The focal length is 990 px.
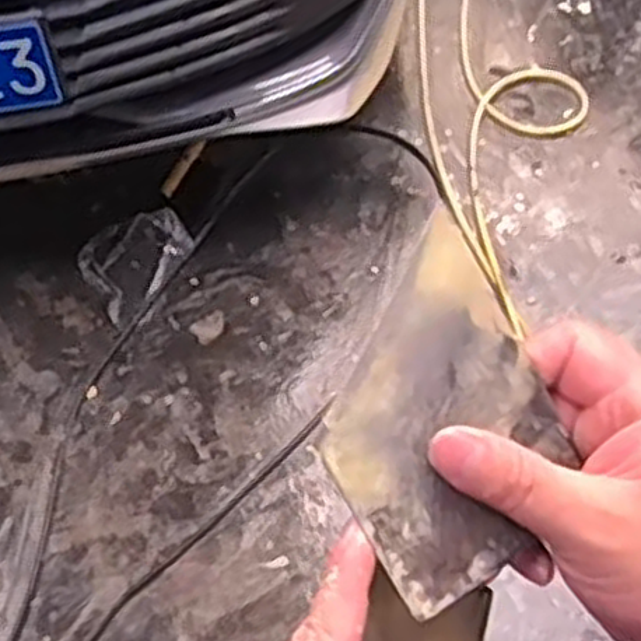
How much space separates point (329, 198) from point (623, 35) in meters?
0.709

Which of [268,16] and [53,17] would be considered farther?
[268,16]

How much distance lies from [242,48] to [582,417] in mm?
1220

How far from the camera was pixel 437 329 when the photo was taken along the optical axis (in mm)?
307

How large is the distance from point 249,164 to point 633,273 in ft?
2.300

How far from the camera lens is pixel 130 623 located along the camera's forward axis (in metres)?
1.395

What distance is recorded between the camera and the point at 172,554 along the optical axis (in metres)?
1.439

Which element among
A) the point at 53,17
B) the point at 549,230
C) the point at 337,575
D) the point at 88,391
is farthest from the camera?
the point at 549,230

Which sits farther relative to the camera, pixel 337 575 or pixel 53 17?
pixel 53 17

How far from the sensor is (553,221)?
1730 millimetres

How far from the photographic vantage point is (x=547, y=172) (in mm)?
1787

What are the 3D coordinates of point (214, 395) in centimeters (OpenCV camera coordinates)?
(-16.4, 11.7, 155.3)

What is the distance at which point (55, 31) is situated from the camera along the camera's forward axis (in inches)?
50.08

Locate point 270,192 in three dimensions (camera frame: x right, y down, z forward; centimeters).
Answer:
(-8.6, -22.2, 174.8)

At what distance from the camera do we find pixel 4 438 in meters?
1.531

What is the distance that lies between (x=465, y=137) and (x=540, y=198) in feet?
0.595

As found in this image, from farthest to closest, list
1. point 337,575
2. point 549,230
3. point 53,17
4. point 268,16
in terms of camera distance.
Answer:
point 549,230 → point 268,16 → point 53,17 → point 337,575

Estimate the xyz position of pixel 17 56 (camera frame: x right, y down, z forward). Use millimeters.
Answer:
(-375, -326, 1266)

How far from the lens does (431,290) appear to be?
0.307 m

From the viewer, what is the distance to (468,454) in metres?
0.300

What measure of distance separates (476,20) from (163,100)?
0.782m

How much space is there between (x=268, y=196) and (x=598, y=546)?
1494mm

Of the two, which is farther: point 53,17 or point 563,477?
point 53,17
